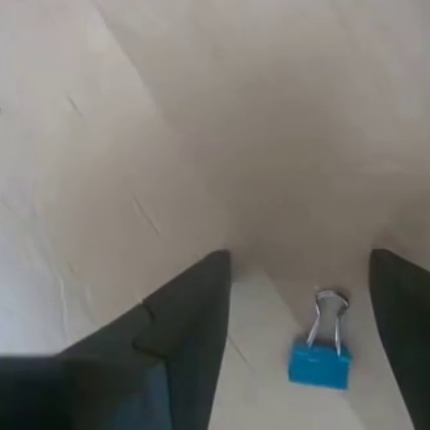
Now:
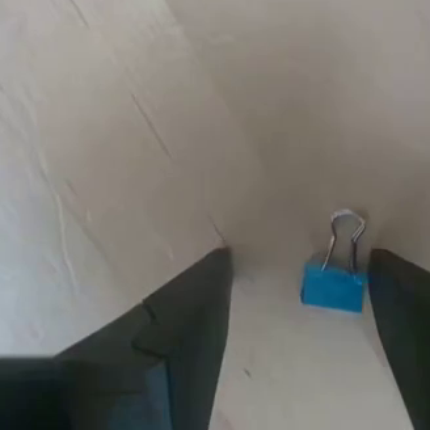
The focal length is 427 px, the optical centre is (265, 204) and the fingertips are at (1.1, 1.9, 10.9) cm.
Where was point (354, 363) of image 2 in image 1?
out of view
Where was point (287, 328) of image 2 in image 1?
[275, 403]
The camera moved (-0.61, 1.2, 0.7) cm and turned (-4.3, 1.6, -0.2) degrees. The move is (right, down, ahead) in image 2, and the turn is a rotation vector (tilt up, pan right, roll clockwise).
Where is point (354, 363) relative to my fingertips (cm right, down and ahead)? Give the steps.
In image 1: out of view, so can't triangulate
Estimated depth ≈ 11.0 cm
Right of the camera = (x - centre x) · depth / focal length = (354 - 265) · 11.0 / 427 = 2.3 cm
Down from the camera = (y - centre y) · depth / focal length = (363 - 204) · 11.0 / 427 = 4.1 cm
From the fingertips = (right, down, depth) - fingertips = (2.3, 4.1, 11.0) - (1.1, 1.9, 10.9) = (1.2, 2.2, 0.1) cm
Would the fingertips close on that exact spot? no
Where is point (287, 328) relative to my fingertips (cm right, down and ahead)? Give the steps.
In image 1: (275, 403)
Lens distortion: small
Without the rotation = (275, 403) rotated by (4.3, -1.6, 0.2) degrees = (262, 365)
Disparity in y = 365 - 328 = 37 px
Pixels from centre = 365 - 204 = 161 px
Depth = (focal length · move down - pixels from centre · move ahead) / disparity = (427 · 1.2 - 161 · 0.7) / 37 = (512.4 - 112.7) / 37 = 399.7 / 37 = 10.8 cm
Right of the camera = (x - centre x) · depth / focal length = (287 - 265) · 10.8 / 427 = 0.6 cm
Down from the camera = (y - centre y) · depth / focal length = (328 - 204) · 10.8 / 427 = 3.1 cm
From the fingertips = (right, down, depth) - fingertips = (0.6, 3.1, 10.8) - (1.1, 1.9, 10.9) = (-0.5, 1.2, -0.1) cm
Would the fingertips close on that exact spot? maybe
